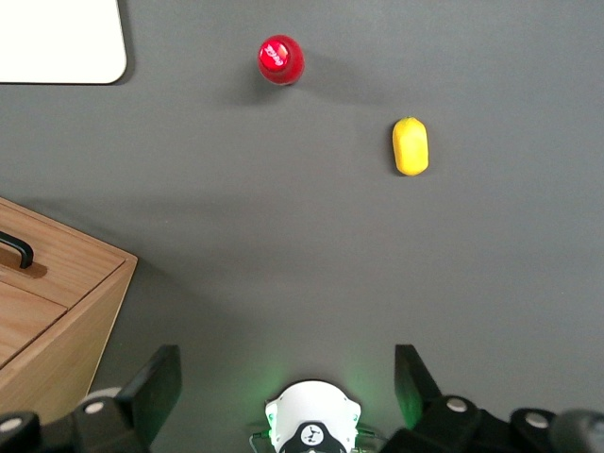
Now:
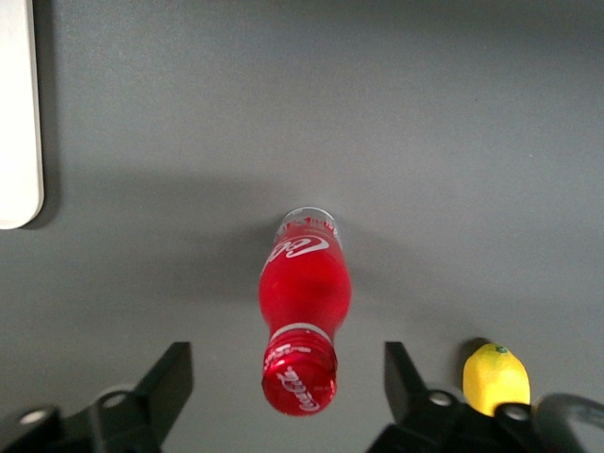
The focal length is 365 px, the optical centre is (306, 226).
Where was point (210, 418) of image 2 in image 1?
[243, 198]
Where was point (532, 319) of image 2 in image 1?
[431, 100]
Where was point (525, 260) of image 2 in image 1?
[419, 60]
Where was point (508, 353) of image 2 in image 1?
[413, 116]
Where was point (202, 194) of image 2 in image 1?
[219, 43]
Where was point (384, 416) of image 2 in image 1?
[350, 181]
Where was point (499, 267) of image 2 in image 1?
[404, 66]
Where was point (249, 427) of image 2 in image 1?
[268, 201]
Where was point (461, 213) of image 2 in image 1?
[375, 33]
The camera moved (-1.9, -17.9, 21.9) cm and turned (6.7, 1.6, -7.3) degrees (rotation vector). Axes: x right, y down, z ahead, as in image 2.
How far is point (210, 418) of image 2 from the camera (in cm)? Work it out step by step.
Match in image 1: (243, 198)
Lens distortion: small
Corrected for the turn = (243, 198) rotated by (-6.7, -1.6, 7.3) degrees = (234, 232)
Disparity in y = 232 − 418 = -186 px
Pixels from centre = 232 − 226 = 6 px
Depth = (focal length × move down − pixels from centre × move ahead) / disparity = (365 × (-17.9) − 6 × 21.9) / (-186) = (-6533.5 − 131.4) / (-186) = -6664.9 / (-186) = 35.8 cm
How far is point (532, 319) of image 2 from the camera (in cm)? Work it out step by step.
Match in image 1: (431, 100)
Lens distortion: small
Corrected for the turn = (431, 100) rotated by (-6.7, -1.6, 7.3) degrees = (428, 162)
Disparity in y = 162 − 319 = -157 px
Pixels from centre = 162 − 226 = -64 px
Depth = (focal length × move down − pixels from centre × move ahead) / disparity = (365 × (-17.9) − (-64) × 21.9) / (-157) = (-6533.5 − (-1401.6)) / (-157) = -5131.9 / (-157) = 32.7 cm
